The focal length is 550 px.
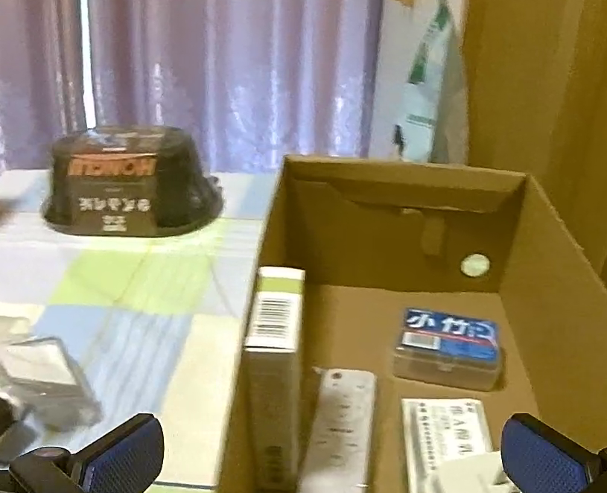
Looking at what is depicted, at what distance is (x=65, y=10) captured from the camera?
4.403 ft

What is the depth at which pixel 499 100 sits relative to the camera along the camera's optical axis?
2.184 feet

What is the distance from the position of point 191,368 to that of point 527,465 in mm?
345

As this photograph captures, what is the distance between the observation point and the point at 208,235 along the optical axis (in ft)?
1.91

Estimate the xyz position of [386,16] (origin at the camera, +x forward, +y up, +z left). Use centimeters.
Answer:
(124.9, 55.3, -19.2)

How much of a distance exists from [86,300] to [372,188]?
10.75 inches

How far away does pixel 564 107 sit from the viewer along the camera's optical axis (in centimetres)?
66.3

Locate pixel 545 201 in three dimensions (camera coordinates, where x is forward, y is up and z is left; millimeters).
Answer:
(402, 37, -186)

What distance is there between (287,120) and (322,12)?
1.061 ft

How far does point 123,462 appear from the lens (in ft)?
0.32

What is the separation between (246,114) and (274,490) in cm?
134.0

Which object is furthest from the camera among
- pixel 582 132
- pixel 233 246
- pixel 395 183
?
pixel 582 132

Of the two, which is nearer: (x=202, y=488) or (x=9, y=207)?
(x=202, y=488)

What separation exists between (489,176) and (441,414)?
218 millimetres

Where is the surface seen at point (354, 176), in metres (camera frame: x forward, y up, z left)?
(0.451, 0.057, -0.041)

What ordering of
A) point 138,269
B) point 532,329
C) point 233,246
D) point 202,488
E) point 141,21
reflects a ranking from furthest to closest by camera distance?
point 141,21 → point 233,246 → point 138,269 → point 532,329 → point 202,488

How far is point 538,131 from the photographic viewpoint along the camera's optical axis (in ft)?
2.25

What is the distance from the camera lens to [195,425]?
1.215 feet

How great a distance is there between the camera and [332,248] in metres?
0.49

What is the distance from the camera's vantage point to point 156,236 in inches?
22.60

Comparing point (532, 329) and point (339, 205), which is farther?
point (339, 205)

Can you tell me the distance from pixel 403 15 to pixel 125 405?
0.92 meters

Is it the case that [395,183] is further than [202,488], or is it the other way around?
[395,183]
